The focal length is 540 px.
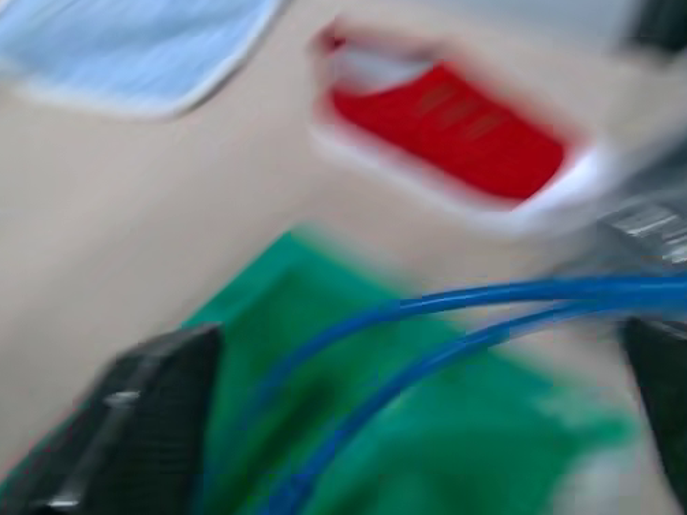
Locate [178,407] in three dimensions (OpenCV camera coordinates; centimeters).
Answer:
(-2.4, 2.2, 7.8)

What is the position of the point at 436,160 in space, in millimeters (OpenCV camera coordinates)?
(48, -49, 274)

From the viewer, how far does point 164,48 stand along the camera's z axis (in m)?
0.37

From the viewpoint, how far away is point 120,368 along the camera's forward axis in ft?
0.24

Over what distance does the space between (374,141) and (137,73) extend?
179mm

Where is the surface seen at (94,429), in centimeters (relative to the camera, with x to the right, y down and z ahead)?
(-2.9, 2.0, 6.3)

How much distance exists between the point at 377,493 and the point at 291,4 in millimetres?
358

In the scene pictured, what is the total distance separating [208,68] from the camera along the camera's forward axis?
363mm

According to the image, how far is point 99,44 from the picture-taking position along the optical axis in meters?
0.38

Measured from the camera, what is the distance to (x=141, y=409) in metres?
0.07

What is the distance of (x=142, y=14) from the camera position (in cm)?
38.3

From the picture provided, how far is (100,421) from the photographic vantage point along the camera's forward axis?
0.06 metres

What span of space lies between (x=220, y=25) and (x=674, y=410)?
38.3cm

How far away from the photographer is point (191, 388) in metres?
0.08

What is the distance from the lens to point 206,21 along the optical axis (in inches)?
15.15

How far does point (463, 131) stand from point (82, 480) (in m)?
0.25
